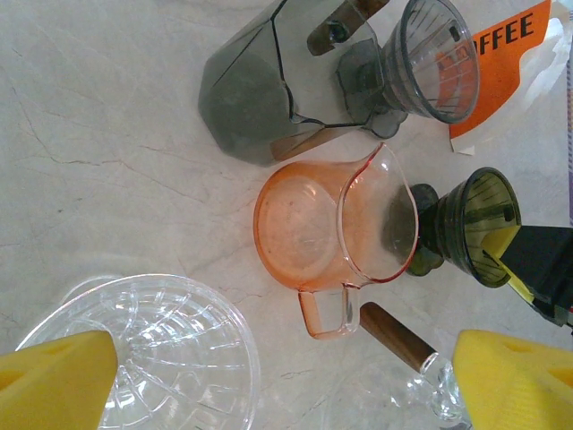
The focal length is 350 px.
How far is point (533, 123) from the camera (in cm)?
56.4
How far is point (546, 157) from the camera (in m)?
0.585
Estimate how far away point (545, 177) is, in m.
0.577
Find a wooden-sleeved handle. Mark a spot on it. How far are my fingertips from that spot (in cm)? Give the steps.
Where the fingertips would meet: pixel (284, 349), depth ≈ 9.3 cm
Wooden-sleeved handle: pixel (379, 322), depth ≈ 26.7 cm
Forward = object depth − fingertip depth = 26.7 − 9.3 = 17.4 cm
Right of the fingertips ≈ 7.4 cm
Down from the fingertips ≈ 4.6 cm
Straight-line distance = √(forward² + right² + down²) = √(17.4² + 7.4² + 4.6²) = 19.5 cm
